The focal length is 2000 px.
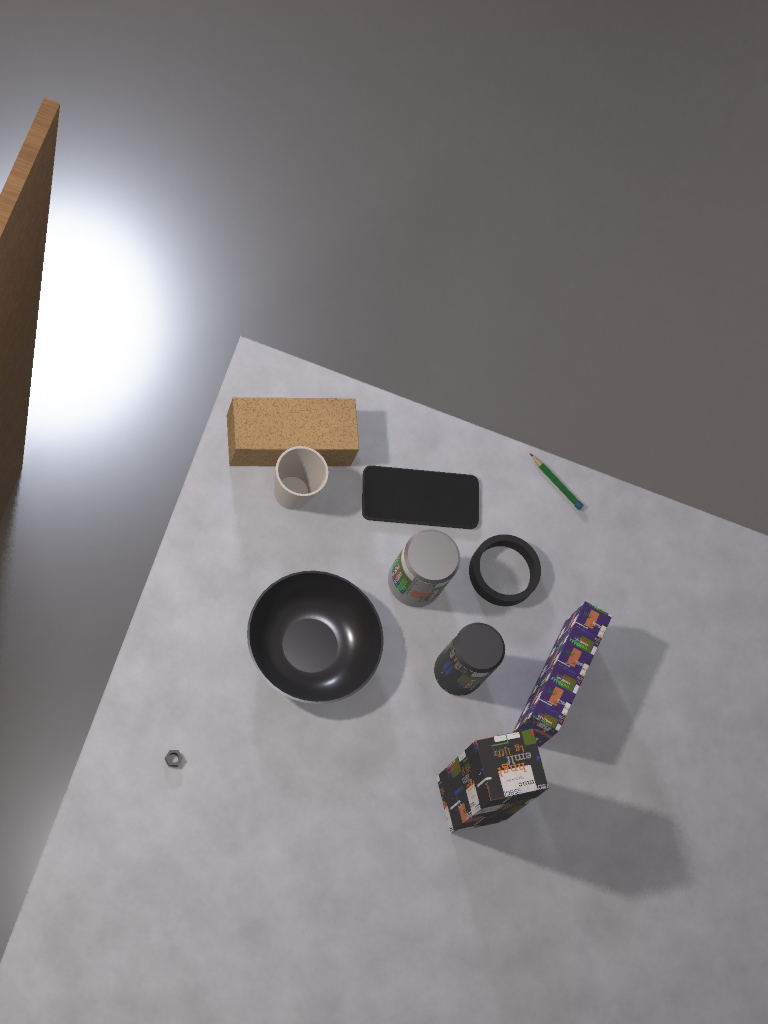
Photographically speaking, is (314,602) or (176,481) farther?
(176,481)

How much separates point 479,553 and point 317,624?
24.0 cm

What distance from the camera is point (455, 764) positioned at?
8.151 ft

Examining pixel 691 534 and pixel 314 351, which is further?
pixel 314 351

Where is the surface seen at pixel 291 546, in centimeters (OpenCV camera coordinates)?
(-12.2, 4.6, 264.4)

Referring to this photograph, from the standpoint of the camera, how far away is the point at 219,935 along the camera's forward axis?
245.4cm

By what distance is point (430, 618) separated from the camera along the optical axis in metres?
2.650

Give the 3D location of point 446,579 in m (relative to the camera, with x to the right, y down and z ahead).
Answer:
(0.080, 0.086, 2.556)

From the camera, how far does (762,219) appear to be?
155.84 inches

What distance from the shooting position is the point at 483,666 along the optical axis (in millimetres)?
2512

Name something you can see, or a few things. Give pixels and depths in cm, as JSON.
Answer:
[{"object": "box", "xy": [492, 780], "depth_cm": 237.4}, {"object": "pencil", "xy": [558, 483], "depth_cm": 274.4}]

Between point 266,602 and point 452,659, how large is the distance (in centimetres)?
25.2

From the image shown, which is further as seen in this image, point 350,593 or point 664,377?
point 664,377

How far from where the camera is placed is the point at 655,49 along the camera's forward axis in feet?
13.266

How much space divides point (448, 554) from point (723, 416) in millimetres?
1367

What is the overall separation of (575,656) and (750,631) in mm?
304

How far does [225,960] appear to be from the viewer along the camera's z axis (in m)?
2.446

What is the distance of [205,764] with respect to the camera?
2.522 metres
